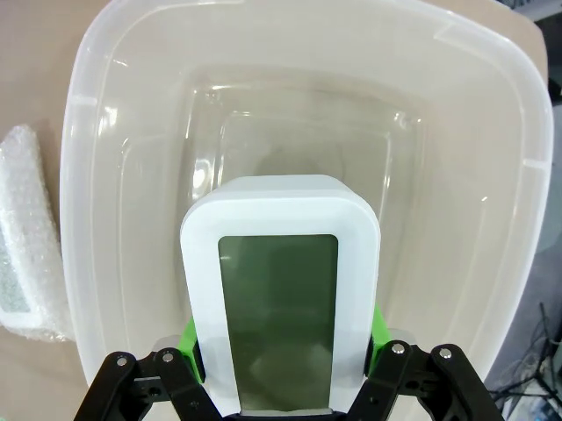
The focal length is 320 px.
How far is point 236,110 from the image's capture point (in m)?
0.199

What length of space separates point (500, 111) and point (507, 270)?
7.7 centimetres

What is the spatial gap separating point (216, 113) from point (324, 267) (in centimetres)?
13.9

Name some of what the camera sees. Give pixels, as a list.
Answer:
- clear tub (133, 115)

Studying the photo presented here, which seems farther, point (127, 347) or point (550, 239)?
point (550, 239)

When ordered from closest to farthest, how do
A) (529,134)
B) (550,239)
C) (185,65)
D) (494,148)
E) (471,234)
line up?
(529,134) → (494,148) → (471,234) → (185,65) → (550,239)

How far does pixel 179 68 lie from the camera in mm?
192

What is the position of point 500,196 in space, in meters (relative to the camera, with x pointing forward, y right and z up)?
(0.132, 0.109, 0.011)

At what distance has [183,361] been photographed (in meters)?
0.106

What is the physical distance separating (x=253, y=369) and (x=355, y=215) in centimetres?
7.4

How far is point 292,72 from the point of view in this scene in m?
0.190

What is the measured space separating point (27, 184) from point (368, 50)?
0.779 ft

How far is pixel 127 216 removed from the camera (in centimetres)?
21.7

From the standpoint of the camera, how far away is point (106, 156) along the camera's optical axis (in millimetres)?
206

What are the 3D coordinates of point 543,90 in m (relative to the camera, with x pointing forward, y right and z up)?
(0.099, 0.117, 0.057)

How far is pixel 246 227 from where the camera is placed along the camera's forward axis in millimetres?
103

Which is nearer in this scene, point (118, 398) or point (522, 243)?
point (118, 398)

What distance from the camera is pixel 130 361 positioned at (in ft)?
0.337
